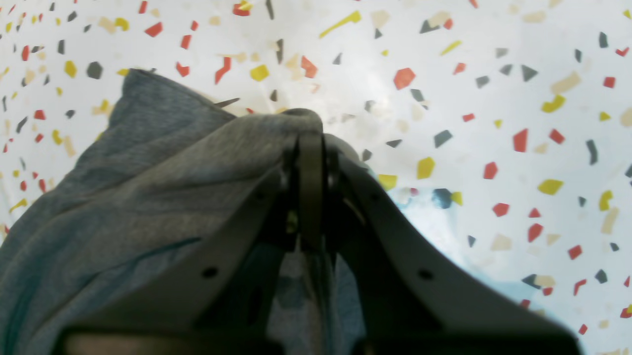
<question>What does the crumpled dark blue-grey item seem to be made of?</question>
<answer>Soft woven or knitted fabric</answer>
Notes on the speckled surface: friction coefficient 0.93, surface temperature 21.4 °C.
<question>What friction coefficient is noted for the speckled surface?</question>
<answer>The friction coefficient noted for the speckled surface is 0.93.</answer>
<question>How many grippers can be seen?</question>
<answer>One gripper</answer>
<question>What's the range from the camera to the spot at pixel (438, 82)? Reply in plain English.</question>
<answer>The spot at pixel (438, 82) sits about 6.7 in away.</answer>
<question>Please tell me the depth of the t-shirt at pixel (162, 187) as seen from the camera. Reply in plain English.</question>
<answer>I'd say 6.4 in.</answer>
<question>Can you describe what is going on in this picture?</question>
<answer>A black gripper reaches in from the bottom of the view and is at the edge of a crumpled, dark blue-grey piece of cloth. The cloth lies on a white surface speckled with red, yellow, tan and grey chips.</answer>
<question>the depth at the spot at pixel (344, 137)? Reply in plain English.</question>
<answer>Close to 7.1 in.</answer>
